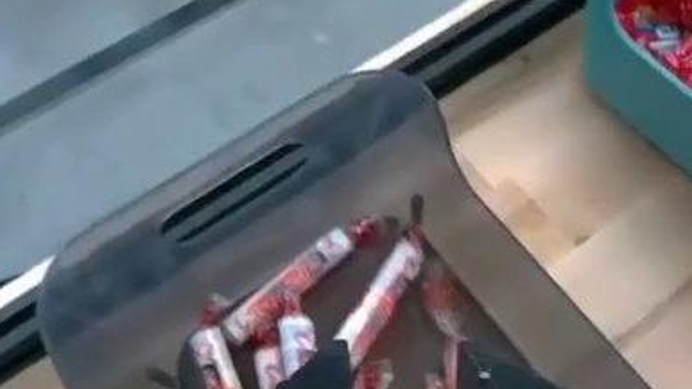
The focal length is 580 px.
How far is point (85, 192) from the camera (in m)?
1.288
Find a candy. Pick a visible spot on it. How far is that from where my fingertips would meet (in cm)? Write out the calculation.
Where the fingertips would meet: pixel (406, 365), depth ~ 11.0 cm
Candy: pixel (253, 314), depth ~ 22.9 cm
Forward = object depth - fingertip depth = 22.9 - 11.0 = 11.9 cm
Right of the fingertips ~ -4.9 cm
Down from the fingertips ~ 0.1 cm
Straight-line distance = sqrt(forward**2 + right**2 + down**2) = sqrt(11.9**2 + (-4.9)**2 + 0.1**2) = 12.9 cm
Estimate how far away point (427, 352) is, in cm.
23.0
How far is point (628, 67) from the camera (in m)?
0.231
